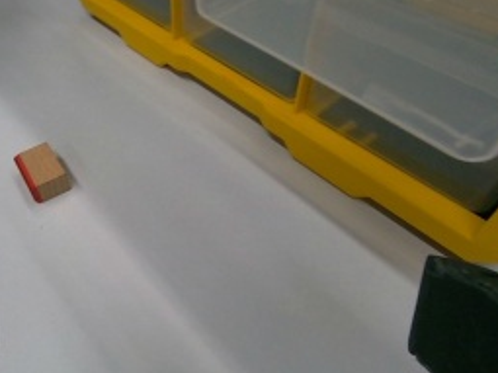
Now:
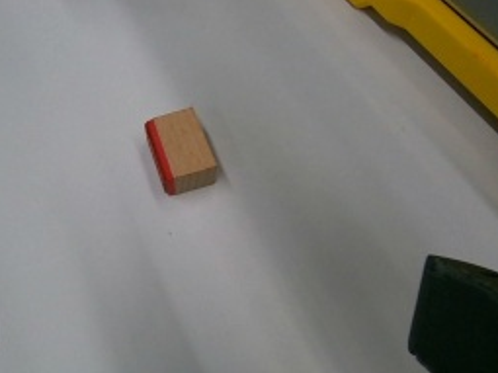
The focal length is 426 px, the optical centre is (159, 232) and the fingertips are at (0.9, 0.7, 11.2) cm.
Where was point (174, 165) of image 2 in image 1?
[36, 178]
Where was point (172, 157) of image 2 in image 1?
[34, 174]
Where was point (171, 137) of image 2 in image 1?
[32, 162]
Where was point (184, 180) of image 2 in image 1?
[46, 188]
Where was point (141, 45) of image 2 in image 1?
[7, 110]
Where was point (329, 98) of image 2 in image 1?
[145, 122]
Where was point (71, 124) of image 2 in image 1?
out of view
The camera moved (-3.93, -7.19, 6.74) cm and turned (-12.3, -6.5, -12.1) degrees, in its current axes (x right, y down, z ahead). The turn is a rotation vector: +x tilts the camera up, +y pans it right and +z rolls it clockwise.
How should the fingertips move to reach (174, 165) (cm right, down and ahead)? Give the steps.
In image 1: (36, 178)
Lens distortion: small
With the camera's turn undone = (36, 178) rotated by (12.3, 6.5, 12.1) degrees = (105, 63)
Parallax in y = 63 - 165 = -102 px
Pixels from centre = 63 - 232 = -169 px
Depth = (focal length * move down - pixels from centre * move ahead) / parallax = (426 * (-7.19) - (-169) * 6.74) / (-102) = (-3062.94 - (-1139.06)) / (-102) = -1923.88 / (-102) = 18.9 cm
Right of the camera = (x - centre x) * depth / focal length = (174 - 159) * 18.9 / 426 = 0.7 cm
Down from the camera = (y - centre y) * depth / focal length = (165 - 232) * 18.9 / 426 = -3.0 cm
From the fingertips = (right, down, depth) - fingertips = (0.7, -3.0, 18.9) - (0.9, 0.7, 11.2) = (-0.2, -3.7, 7.7) cm
If I closed now, would that point be between the fingertips? no
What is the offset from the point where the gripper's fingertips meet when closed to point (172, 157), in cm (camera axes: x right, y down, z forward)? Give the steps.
In image 1: (34, 174)
Lens distortion: small
With the camera's turn undone = (34, 174) rotated by (12.3, 6.5, 12.1) degrees = (104, 59)
Parallax in y = 59 - 157 = -98 px
Pixels from centre = 59 - 232 = -173 px
Depth = (focal length * move down - pixels from centre * move ahead) / parallax = (426 * (-7.19) - (-173) * 6.74) / (-98) = (-3062.94 - (-1166.02)) / (-98) = -1896.92 / (-98) = 19.4 cm
Right of the camera = (x - centre x) * depth / focal length = (172 - 159) * 19.4 / 426 = 0.6 cm
Down from the camera = (y - centre y) * depth / focal length = (157 - 232) * 19.4 / 426 = -3.4 cm
From the fingertips = (right, down, depth) - fingertips = (0.6, -3.4, 19.4) - (0.9, 0.7, 11.2) = (-0.3, -4.1, 8.2) cm
If I closed now, would that point be between the fingertips? no
